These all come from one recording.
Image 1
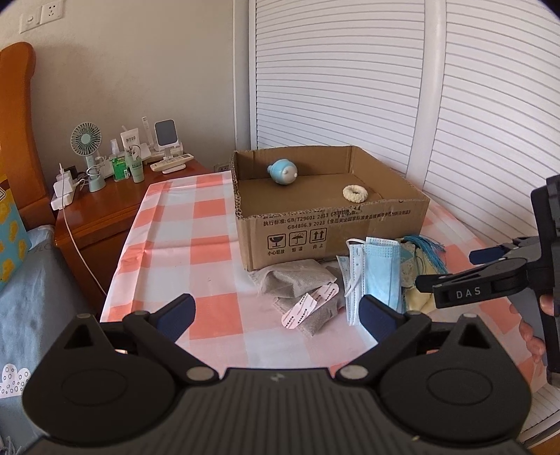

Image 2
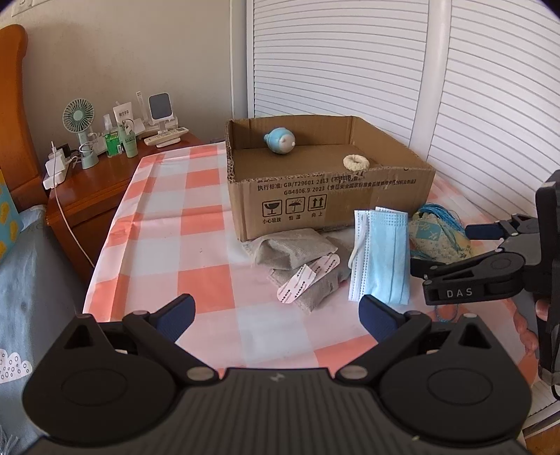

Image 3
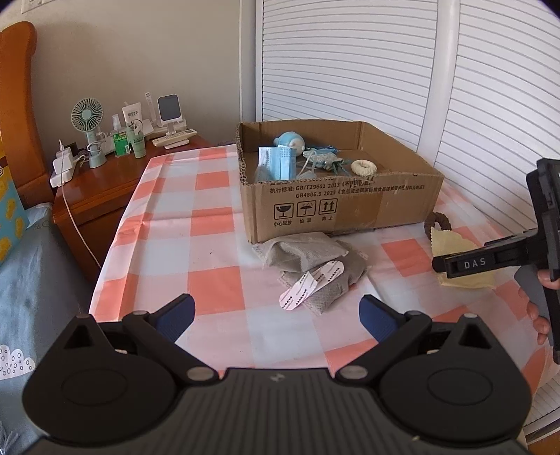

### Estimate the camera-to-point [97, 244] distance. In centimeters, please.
Roughly 54.5 cm from the viewpoint.

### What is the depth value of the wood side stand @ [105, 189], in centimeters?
51.2 cm or so.

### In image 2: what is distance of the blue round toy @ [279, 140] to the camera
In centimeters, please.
It's 41.7 cm away.

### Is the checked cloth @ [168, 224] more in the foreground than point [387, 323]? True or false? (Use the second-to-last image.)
False

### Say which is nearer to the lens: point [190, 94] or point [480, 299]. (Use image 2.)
It's point [480, 299].

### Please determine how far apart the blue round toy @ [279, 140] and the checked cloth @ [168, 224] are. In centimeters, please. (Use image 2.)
My estimate is 22.7 cm.

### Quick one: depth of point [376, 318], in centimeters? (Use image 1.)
Somewhere near 11.4 cm.

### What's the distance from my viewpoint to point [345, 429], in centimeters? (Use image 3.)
4.1 cm from the camera.

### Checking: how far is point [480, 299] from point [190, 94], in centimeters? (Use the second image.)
Looks like 105.7 cm.

